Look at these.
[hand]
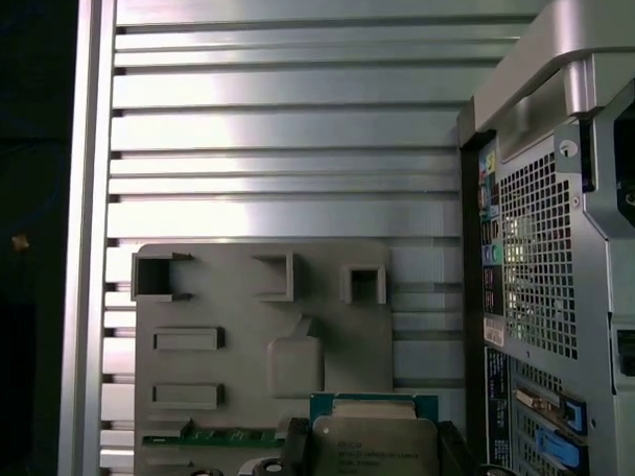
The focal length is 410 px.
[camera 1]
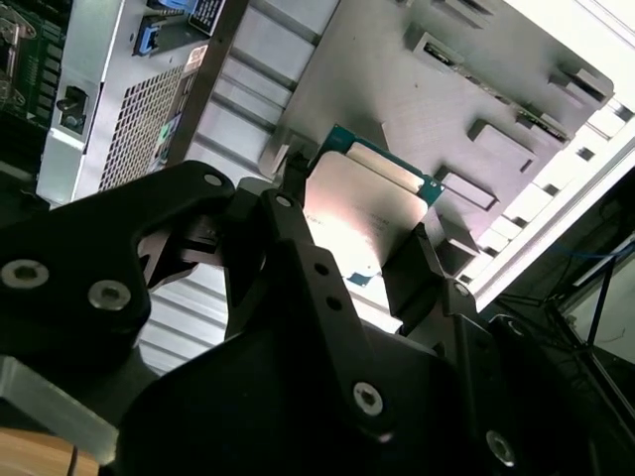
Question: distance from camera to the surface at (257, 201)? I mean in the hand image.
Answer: 36.1 cm.

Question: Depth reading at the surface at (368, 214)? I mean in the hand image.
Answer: 35.7 cm.

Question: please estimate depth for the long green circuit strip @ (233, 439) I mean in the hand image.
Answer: 32.3 cm.

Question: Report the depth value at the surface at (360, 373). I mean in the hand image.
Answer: 34.0 cm.

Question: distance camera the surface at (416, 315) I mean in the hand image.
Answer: 34.8 cm.

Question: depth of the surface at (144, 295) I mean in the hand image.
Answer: 31.4 cm.

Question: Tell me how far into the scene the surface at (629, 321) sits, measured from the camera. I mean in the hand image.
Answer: 18.0 cm.

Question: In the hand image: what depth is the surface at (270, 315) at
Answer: 34.6 cm.

